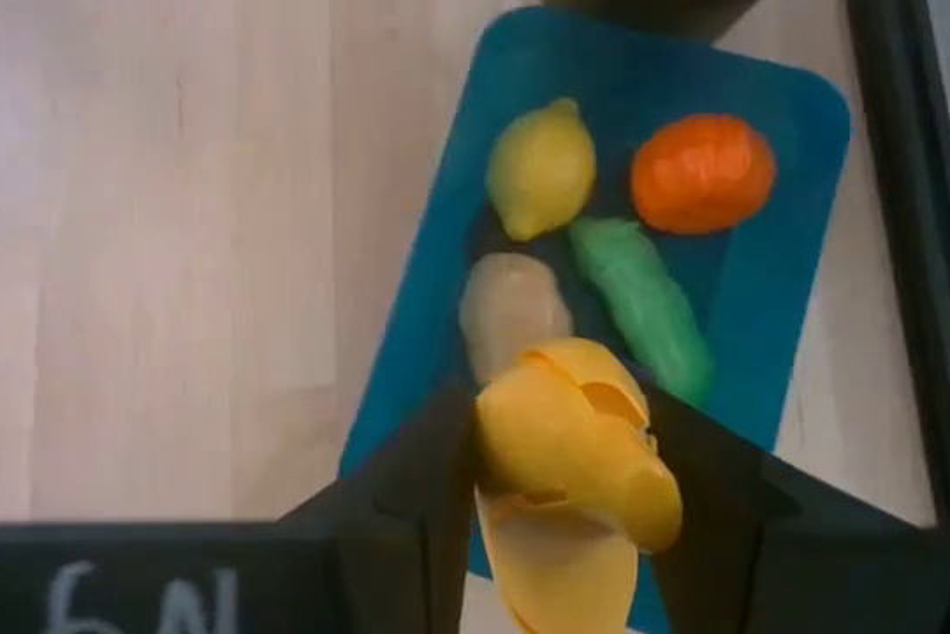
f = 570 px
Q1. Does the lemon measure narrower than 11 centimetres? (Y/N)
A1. Y

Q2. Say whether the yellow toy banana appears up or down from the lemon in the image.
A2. down

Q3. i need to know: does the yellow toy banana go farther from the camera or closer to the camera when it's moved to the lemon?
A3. farther

